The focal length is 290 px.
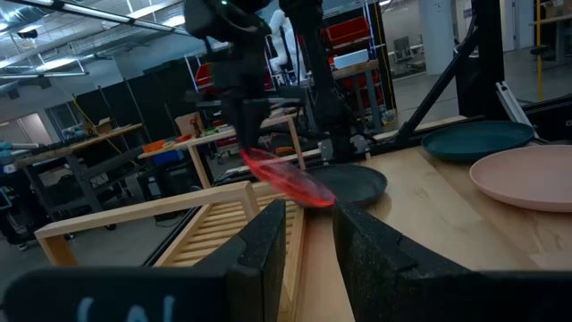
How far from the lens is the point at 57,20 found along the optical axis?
447.8cm

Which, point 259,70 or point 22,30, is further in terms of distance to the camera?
point 22,30

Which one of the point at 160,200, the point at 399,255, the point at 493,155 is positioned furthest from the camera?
the point at 493,155

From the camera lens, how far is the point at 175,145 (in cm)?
289.9

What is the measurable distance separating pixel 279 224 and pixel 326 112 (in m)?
0.645

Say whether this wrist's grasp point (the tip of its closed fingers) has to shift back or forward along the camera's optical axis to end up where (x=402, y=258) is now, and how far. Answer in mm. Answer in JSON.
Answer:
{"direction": "back", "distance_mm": 46}

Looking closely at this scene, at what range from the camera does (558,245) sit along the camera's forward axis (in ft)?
1.049

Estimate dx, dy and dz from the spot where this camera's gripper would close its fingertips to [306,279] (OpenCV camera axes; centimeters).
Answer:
(1.4, 13.3, 27.2)

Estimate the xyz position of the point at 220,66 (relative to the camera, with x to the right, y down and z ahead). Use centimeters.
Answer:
(-8.9, -12.9, 38.3)

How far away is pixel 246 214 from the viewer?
0.277 metres

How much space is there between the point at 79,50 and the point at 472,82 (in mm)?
5800

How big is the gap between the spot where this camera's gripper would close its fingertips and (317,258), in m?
0.330

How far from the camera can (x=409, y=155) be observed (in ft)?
2.230

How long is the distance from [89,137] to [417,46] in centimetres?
501.6

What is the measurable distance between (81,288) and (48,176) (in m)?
4.658

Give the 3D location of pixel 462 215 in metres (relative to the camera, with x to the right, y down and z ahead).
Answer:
(0.253, 0.073, 0.417)

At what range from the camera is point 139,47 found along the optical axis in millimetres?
4830

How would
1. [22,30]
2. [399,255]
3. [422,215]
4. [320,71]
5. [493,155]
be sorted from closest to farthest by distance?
[399,255]
[422,215]
[493,155]
[320,71]
[22,30]

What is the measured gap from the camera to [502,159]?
1.646 feet

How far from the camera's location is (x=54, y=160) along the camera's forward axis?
3.511 m

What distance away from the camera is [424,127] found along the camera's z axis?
0.768 m

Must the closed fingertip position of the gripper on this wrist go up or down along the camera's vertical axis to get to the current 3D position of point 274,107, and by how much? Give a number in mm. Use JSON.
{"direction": "up", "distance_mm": 106}

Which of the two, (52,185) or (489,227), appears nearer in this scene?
(489,227)

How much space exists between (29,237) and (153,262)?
4332 mm

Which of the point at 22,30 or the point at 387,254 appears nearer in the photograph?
the point at 387,254

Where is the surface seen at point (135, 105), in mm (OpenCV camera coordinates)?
(-2229, -856, 4213)

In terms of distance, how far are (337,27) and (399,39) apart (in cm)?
136.0
